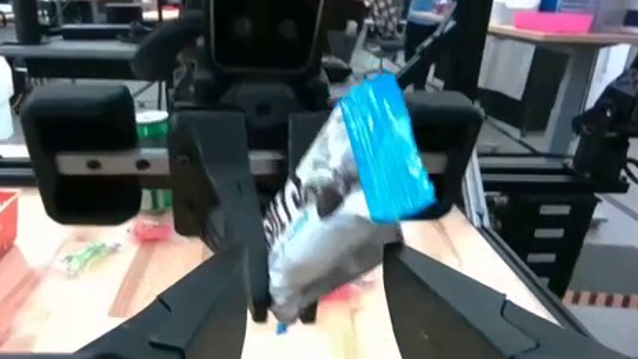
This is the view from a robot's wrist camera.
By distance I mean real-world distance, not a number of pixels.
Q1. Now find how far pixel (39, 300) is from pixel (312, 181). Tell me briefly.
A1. About 388 millimetres, straight-line.

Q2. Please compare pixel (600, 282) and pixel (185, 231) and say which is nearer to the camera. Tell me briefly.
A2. Pixel (185, 231) is nearer the lens.

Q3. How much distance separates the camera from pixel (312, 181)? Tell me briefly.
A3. About 114 millimetres.

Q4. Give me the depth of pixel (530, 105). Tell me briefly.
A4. It's 3857 millimetres away.

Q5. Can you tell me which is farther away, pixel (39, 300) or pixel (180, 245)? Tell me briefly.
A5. Pixel (180, 245) is the more distant one.

